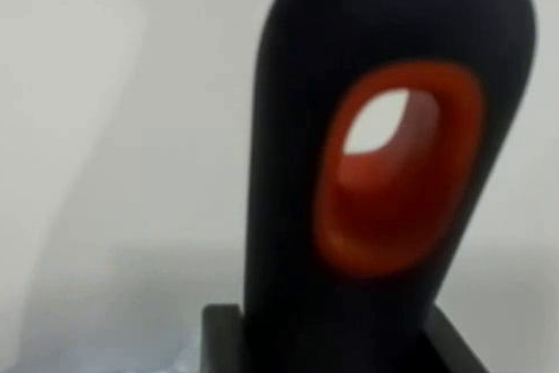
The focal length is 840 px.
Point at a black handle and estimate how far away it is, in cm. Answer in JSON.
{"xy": [401, 9], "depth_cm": 10.0}
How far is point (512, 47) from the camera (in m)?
0.105
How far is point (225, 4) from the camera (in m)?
0.262
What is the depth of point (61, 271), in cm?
28.9
